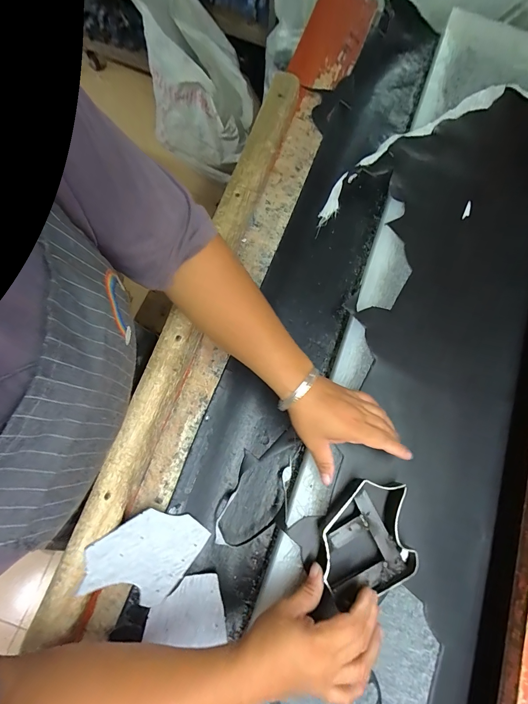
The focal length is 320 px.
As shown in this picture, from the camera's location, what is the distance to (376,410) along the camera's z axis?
379mm

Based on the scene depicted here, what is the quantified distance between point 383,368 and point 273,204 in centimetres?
30.4

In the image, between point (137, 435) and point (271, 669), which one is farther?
point (137, 435)

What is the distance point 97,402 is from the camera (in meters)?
0.237

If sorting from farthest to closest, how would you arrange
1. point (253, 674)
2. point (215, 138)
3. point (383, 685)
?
point (215, 138), point (383, 685), point (253, 674)

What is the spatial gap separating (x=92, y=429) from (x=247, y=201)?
0.383 metres

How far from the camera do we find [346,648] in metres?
0.271

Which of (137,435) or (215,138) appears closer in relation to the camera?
(137,435)

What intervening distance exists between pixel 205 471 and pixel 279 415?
12.4 cm

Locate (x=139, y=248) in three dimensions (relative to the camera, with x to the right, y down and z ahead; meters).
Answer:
(-0.109, -0.089, 0.297)

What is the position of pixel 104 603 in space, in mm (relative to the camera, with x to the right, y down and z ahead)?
(-184, 293, 361)

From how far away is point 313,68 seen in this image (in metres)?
0.634

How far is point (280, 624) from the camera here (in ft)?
0.947

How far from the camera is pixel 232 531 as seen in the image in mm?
401

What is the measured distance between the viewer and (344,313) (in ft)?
1.643

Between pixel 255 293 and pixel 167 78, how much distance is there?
1.258m

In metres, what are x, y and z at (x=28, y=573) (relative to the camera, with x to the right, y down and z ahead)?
(-0.882, 0.838, 1.190)

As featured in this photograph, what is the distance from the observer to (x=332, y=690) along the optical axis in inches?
11.02

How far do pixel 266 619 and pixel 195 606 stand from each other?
0.119 meters

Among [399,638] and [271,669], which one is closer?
[271,669]

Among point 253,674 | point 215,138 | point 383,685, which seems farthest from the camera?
point 215,138

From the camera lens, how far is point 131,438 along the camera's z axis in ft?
1.261

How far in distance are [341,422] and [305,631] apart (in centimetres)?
19.9
